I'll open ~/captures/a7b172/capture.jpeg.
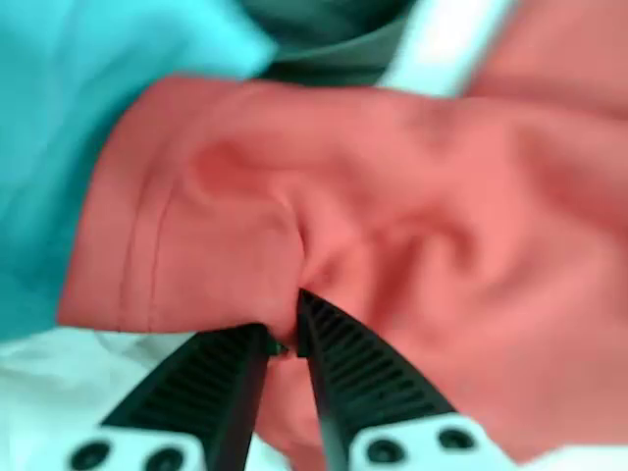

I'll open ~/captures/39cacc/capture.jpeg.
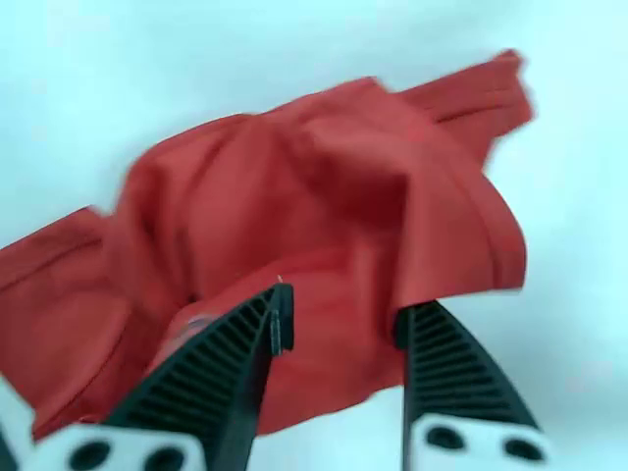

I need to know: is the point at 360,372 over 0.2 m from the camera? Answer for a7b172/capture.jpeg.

no

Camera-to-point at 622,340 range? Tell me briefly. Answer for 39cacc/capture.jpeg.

0.233 m from the camera.

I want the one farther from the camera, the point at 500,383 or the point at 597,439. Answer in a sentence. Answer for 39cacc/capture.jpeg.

The farther one is the point at 597,439.

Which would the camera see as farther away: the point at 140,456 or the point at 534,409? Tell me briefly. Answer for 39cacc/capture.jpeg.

the point at 534,409

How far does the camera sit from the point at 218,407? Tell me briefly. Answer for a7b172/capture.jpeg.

Depth: 0.085 m.

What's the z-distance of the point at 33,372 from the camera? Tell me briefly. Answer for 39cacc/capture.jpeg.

Close to 0.243 m.

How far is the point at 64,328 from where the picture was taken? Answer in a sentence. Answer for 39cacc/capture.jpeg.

It's about 0.237 m away.

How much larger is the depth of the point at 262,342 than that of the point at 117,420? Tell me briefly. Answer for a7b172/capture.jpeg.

Looks like 0.032 m.

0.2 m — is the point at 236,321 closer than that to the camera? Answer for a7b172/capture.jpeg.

yes

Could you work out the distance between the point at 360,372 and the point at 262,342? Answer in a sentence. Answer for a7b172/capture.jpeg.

The distance is about 0.029 m.

